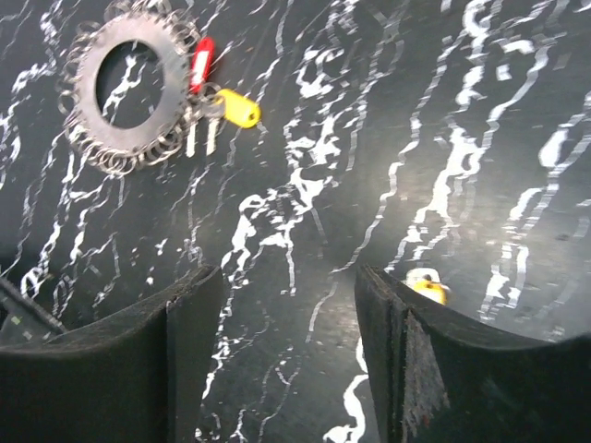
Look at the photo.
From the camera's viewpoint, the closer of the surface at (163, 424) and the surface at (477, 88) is the surface at (163, 424).
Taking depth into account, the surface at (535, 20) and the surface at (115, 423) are 32.8 centimetres apart.
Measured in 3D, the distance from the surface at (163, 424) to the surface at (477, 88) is 28.3 centimetres.
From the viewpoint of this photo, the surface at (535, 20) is 25.3 centimetres away.
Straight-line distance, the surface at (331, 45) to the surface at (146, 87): 18.3 centimetres.
